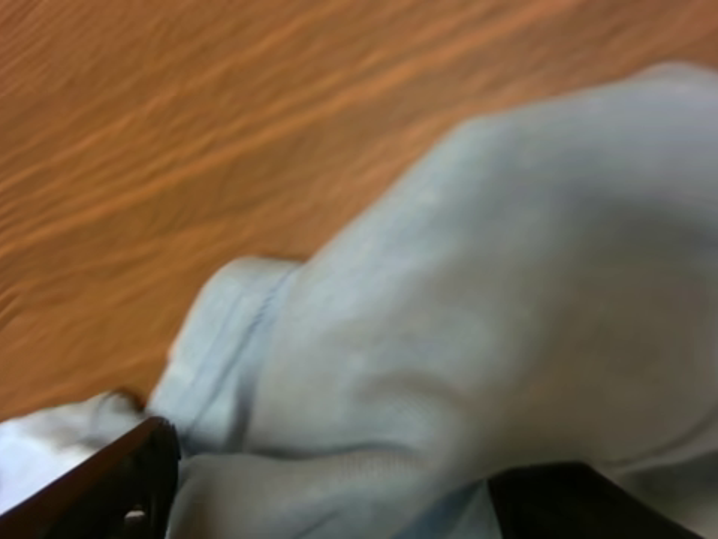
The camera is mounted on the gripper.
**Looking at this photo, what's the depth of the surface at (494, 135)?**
About 10.0 centimetres

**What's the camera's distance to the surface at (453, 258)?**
About 9.9 centimetres

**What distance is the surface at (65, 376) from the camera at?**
About 13.9 centimetres

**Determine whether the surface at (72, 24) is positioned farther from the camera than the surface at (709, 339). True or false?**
True

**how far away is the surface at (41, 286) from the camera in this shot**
About 14.3 centimetres

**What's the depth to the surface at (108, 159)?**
About 13.7 centimetres

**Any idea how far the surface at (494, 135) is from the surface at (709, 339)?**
About 5.4 centimetres

